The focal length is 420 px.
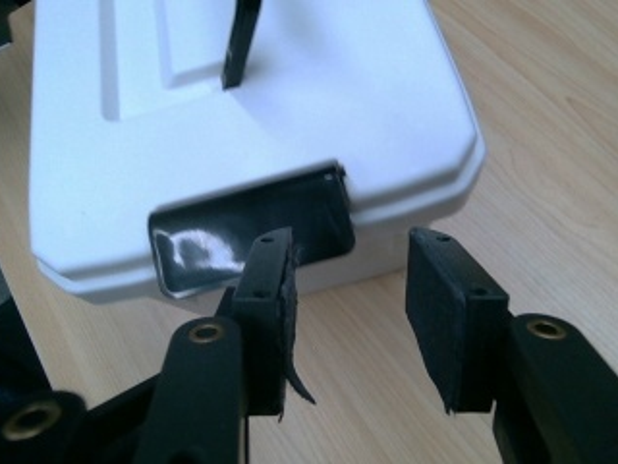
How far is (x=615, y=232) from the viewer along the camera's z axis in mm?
264

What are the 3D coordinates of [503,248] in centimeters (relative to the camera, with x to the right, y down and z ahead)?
(12.8, 1.1, 27.2)

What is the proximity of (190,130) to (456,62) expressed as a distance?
249mm

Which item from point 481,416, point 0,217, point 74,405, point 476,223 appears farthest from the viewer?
point 0,217

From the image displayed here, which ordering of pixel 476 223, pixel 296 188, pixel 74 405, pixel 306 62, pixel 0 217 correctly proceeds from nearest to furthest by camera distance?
1. pixel 74 405
2. pixel 296 188
3. pixel 306 62
4. pixel 476 223
5. pixel 0 217

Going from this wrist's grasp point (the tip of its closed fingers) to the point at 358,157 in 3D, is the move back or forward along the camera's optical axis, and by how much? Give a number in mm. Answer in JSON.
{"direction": "forward", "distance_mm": 38}

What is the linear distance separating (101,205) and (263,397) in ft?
0.377

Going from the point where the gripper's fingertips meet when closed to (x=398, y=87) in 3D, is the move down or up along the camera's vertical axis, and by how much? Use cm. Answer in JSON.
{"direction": "up", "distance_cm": 6.3}

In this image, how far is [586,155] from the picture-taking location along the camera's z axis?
0.284m

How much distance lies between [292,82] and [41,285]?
0.268 m

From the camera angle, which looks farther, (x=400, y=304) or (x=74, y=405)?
(x=400, y=304)

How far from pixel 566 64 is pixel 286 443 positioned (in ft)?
1.097

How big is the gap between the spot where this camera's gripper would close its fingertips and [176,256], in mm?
64

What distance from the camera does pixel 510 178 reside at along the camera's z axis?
288 mm

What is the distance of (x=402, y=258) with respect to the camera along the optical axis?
0.810 ft

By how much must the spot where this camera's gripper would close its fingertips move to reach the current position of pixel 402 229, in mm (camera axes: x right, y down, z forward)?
(26, -10, 54)

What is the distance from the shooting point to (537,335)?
2.62 inches

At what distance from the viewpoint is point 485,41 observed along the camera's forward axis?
33.0 centimetres

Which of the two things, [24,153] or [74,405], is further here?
[24,153]

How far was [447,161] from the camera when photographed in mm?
144

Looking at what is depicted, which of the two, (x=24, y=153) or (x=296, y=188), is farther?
(x=24, y=153)

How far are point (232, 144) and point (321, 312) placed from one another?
150 mm

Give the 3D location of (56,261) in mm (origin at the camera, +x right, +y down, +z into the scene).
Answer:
(-93, 11, 155)

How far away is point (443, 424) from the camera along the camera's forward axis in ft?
0.795

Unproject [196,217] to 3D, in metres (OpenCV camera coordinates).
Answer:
(-0.038, -0.005, 0.144)

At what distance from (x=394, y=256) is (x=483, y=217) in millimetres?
85

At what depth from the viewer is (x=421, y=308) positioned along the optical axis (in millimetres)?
92
